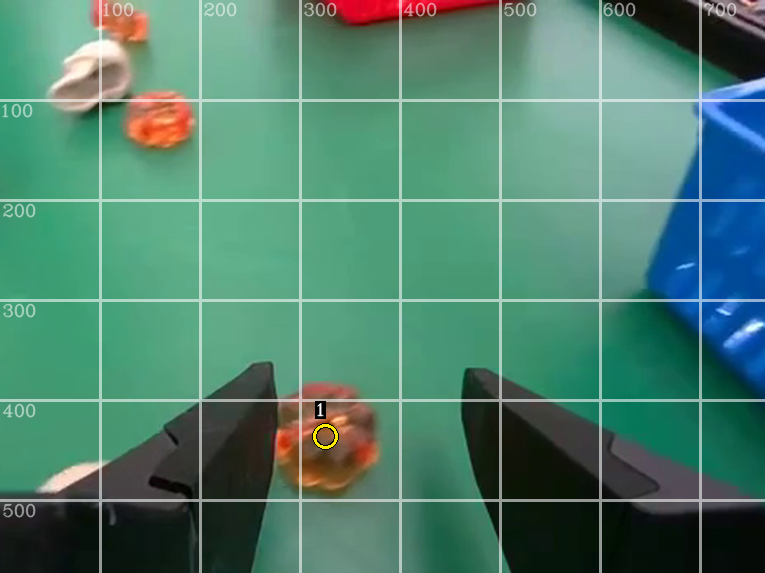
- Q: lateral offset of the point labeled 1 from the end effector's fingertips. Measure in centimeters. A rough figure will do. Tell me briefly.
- About 1 centimetre to the left, I think.
